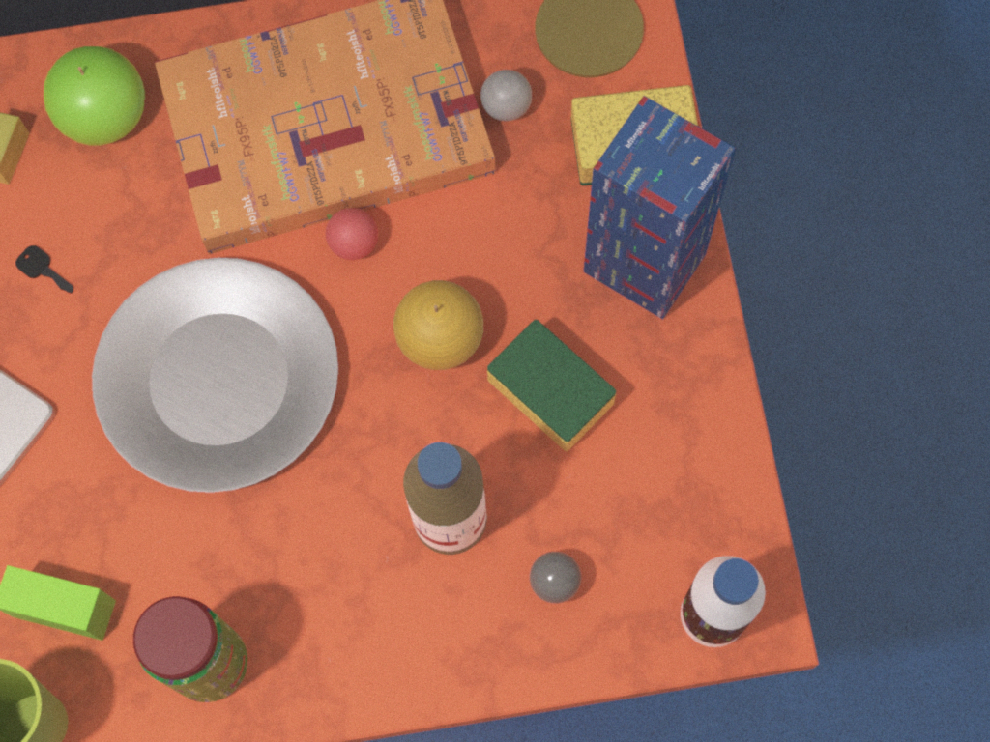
In three-dimensional space, how far apart are the ball located at (351, 234) and the key located at (40, 267)? (Unit: meters) Roughly is fine. -> 0.3 m.
How far is the coaster located at (589, 35) from where the picture was taken? (Unit: meters) Roughly is fine. -> 1.4 m.
Tell me how far into the scene the ball located at (351, 234) sits, measured from the camera. (Unit: meters) Roughly is fine. -> 1.3 m.
What's the straight distance from the surface at (410, 127) over to the coaster located at (589, 35)? (Unit: meters) Roughly is fine. -> 0.2 m.
How far away does the key located at (40, 267) sit from the point where this was shot? (Unit: meters) Roughly is fine. -> 1.3 m.
How far is the surface at (746, 624) from where the picture was taken? (Unit: meters) Roughly is fine. -> 1.2 m.
